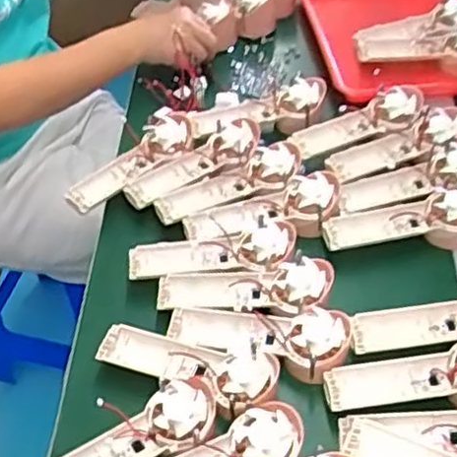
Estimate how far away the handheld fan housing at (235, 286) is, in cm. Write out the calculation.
Edge pixels: (156, 303), (334, 279)
Physical span ~ 18.0 cm
Span in pixels = sqrt((334 - 156)**2 + (303 - 279)**2) = 180 px
Focal length ~ 680 px
Distance = focal length * physical span / span in pixels = 680 * 18.0 / 180 = 68.0 cm
